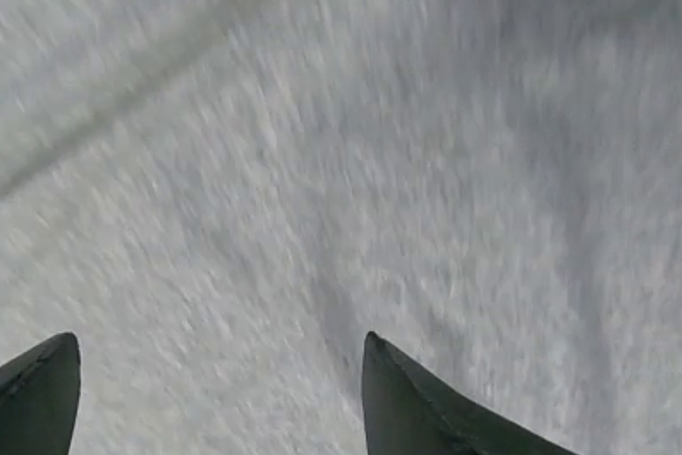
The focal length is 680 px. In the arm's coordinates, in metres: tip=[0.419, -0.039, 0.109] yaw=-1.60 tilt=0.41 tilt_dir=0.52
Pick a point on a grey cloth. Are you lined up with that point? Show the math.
Grey cloth: pixel (215, 115)
Spot straight below the gripper: (292, 178)
Offset right in the picture ≈ -0.026 m
Offset up in the picture ≈ 0.020 m
Picture right, in the arm's axes = (cos(yaw), sin(yaw)) = (cos(-1.60), sin(-1.60)) = (-0.029, -1.000)
Picture up, in the arm's axes = (-sin(yaw), cos(yaw)) = (1.000, -0.029)
Move = offset right * picture right + offset up * picture up = -0.026 * (-0.029, -1.000) + 0.020 * (1.000, -0.029) = (0.021, 0.025) m
New position = tip + move = (0.419, -0.039) + (0.021, 0.025) = (0.440, -0.014) m
Distance to move = sqrt(0.021^2 + 0.025^2) = 0.033 m
Lined up (within 0.02 m)? 0.033 >= 0.02, so no
